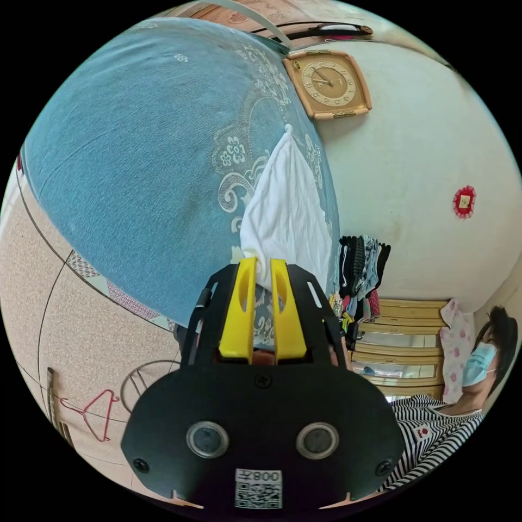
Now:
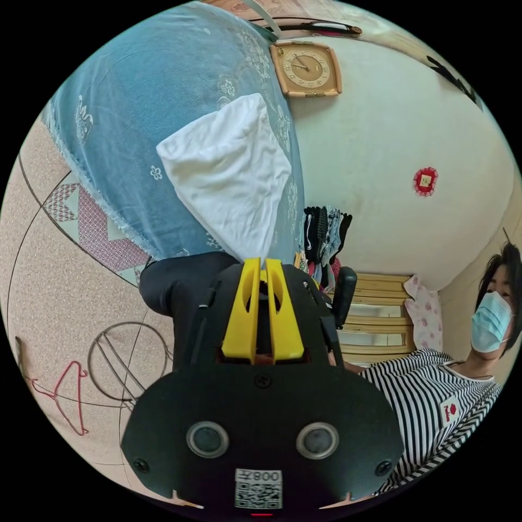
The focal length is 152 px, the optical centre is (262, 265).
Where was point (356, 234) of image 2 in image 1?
[394, 261]
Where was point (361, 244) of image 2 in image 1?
[399, 271]
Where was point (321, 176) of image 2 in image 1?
[356, 205]
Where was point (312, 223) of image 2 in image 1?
[348, 256]
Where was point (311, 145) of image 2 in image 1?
[344, 172]
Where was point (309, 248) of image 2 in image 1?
[344, 285]
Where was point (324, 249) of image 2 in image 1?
[360, 286]
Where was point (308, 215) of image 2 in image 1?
[344, 246]
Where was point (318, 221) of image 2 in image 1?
[354, 254]
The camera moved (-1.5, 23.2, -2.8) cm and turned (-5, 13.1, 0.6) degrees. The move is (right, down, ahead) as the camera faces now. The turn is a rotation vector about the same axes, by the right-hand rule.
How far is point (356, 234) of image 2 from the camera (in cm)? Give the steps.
Same point in image 1: (394, 261)
Lens distortion: too large to triangulate
Depth ~ 194.9 cm
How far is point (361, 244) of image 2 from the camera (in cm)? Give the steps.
Same point in image 1: (399, 271)
Lens distortion: too large to triangulate
Depth ~ 209.5 cm
